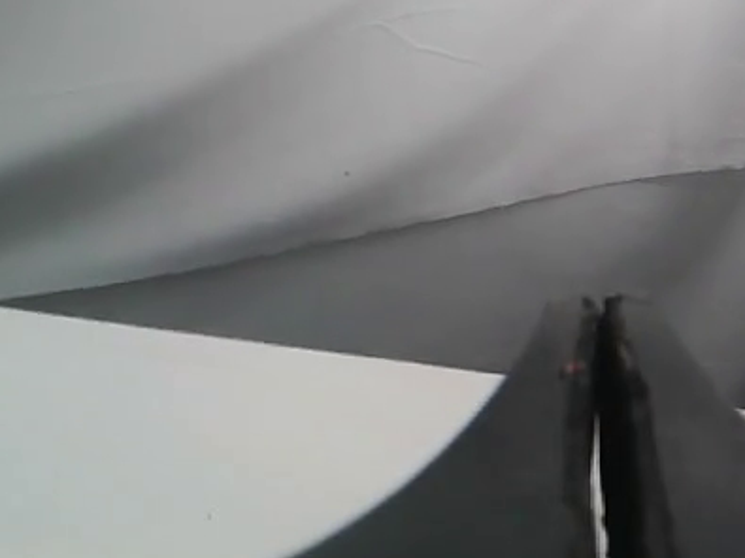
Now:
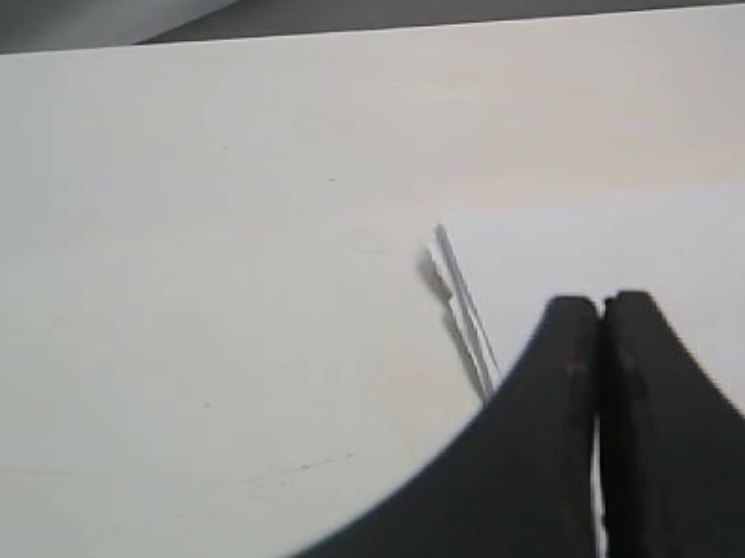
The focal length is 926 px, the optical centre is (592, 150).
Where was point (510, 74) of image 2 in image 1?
[415, 428]
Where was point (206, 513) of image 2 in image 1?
out of view
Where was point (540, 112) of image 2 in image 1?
hidden
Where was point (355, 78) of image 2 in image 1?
[263, 400]
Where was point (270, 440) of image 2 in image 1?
out of view
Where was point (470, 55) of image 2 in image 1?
[381, 397]
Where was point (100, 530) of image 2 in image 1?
out of view
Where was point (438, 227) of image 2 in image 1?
out of view
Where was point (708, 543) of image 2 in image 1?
on the gripper
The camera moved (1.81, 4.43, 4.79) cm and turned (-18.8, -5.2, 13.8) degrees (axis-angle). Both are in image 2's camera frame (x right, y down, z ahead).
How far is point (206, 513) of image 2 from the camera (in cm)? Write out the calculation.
Match in image 1: out of view, so can't triangulate
Depth by eye ~ 32.5 cm
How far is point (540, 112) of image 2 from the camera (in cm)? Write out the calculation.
Match in image 1: hidden, so can't triangulate
Depth by eye ~ 60.7 cm
